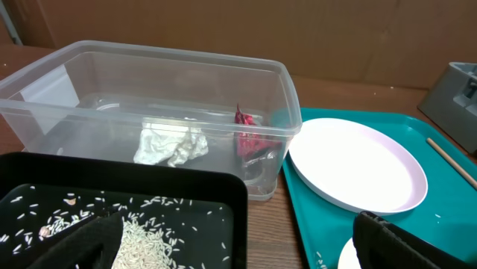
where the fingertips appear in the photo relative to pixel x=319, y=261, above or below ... above
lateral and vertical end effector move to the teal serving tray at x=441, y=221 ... right 9.8 in; down 6.0 in
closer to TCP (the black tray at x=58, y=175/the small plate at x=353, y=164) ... the black tray
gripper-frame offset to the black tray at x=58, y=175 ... left 7.9 in; down 3.4 in; forward 5.9 in
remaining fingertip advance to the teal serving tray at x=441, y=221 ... 5.8 in
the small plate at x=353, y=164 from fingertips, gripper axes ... right 6.6 in; down 4.8 in; forward 9.0 in
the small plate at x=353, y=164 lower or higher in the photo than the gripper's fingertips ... higher
